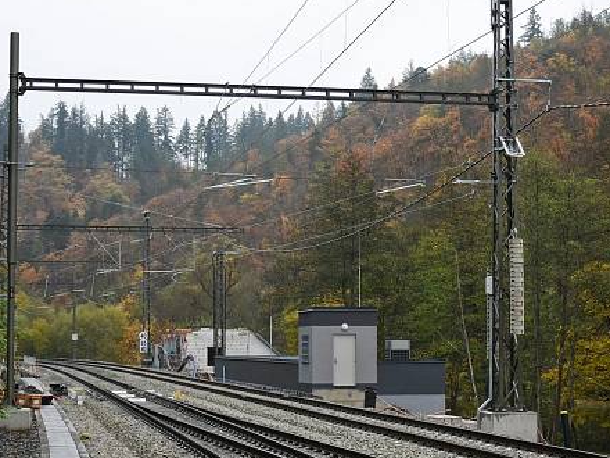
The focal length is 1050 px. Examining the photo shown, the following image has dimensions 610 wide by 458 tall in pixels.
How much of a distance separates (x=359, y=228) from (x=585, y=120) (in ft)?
75.6

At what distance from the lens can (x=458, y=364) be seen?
57.7m

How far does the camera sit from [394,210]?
6558 centimetres

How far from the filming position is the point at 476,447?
19735mm

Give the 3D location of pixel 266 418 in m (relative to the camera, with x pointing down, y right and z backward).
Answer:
(5.50, -1.10, -30.66)

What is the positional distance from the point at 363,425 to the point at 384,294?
122 feet

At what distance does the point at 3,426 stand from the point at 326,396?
18.1 m

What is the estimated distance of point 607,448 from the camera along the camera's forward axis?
4686 centimetres

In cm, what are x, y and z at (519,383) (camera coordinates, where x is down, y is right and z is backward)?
(376, 521, -2548)

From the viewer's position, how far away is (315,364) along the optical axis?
137ft

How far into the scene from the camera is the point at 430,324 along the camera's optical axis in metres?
57.6

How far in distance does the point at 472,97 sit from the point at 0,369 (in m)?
24.3

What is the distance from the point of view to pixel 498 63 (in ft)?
81.9

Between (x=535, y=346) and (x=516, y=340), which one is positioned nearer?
(x=516, y=340)

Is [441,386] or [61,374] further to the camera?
[61,374]

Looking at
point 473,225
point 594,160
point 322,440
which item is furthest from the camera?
point 473,225

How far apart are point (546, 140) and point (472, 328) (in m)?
19.7

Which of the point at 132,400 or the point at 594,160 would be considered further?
the point at 594,160

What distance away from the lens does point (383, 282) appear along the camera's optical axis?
206ft

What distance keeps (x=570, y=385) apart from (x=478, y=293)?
1179cm

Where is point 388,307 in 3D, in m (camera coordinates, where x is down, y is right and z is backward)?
(4.71, 5.05, -63.23)

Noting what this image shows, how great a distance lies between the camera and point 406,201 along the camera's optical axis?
244 ft

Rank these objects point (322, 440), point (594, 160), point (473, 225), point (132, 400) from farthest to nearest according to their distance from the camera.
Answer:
point (473, 225)
point (594, 160)
point (132, 400)
point (322, 440)
